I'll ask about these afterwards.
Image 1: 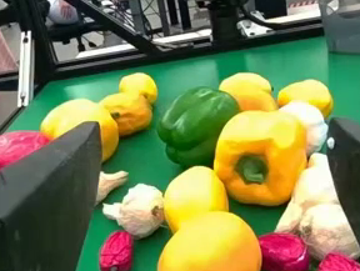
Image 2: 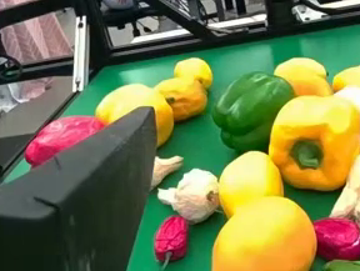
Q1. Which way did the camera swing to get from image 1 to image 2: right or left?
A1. left

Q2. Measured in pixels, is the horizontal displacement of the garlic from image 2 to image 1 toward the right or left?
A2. left

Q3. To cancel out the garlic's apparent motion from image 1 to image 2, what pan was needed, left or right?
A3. right

